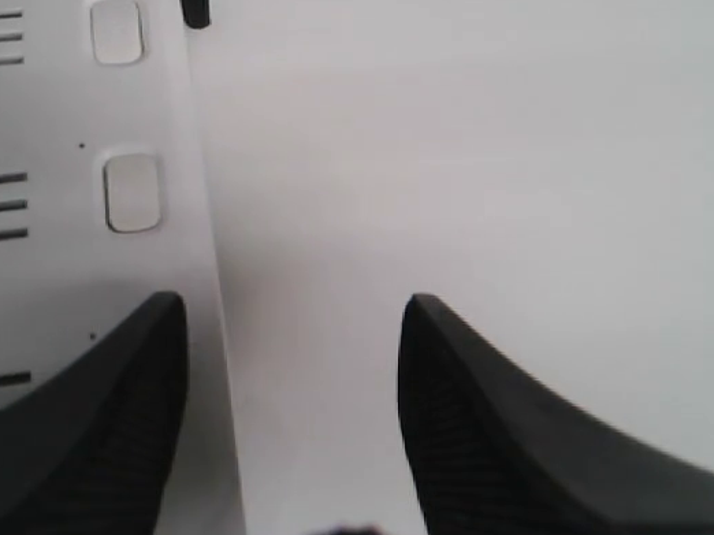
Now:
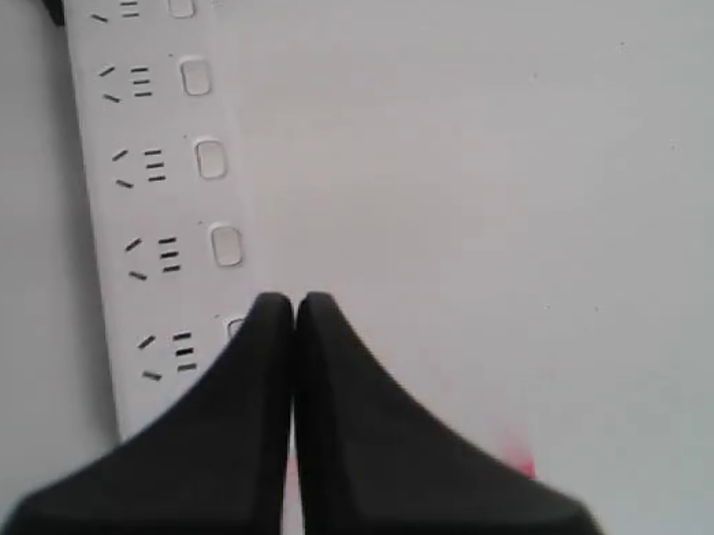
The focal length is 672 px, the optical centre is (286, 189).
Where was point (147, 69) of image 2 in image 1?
[29, 176]
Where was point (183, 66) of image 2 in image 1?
[110, 169]
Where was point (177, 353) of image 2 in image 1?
out of view
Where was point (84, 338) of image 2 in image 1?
out of view
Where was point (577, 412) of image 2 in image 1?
out of view
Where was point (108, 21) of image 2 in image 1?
out of view
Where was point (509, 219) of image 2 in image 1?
out of view
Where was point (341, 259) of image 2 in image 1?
out of view
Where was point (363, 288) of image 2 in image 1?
out of view
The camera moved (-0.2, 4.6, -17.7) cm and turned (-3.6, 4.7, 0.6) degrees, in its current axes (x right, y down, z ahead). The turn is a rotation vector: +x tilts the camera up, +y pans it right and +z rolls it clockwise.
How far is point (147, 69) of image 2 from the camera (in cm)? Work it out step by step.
Same point in image 1: (29, 176)
Lens distortion: small
Corrected for the turn = (29, 176) rotated by (3.6, -4.7, -0.6) degrees = (-38, 135)
Parallax in x = -38 - 147 = -185 px
Pixels from centre = -38 - 286 = -324 px
Depth = (focal length * move right - pixels from centre * move ahead) / parallax = (672 * (-0.2) - (-324) * (-17.7)) / (-185) = (-134.4 - 5734.8) / (-185) = -5869.2 / (-185) = 31.7 cm
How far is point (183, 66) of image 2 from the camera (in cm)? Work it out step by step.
Same point in image 1: (110, 169)
Lens distortion: small
Corrected for the turn = (110, 169) rotated by (3.6, -4.7, -0.6) degrees = (48, 128)
Parallax in x = 48 - 183 = -135 px
Pixels from centre = 48 - 286 = -238 px
Depth = (focal length * move right - pixels from centre * move ahead) / parallax = (672 * (-0.2) - (-238) * (-17.7)) / (-135) = (-134.4 - 4212.6) / (-135) = -4347 / (-135) = 32.2 cm
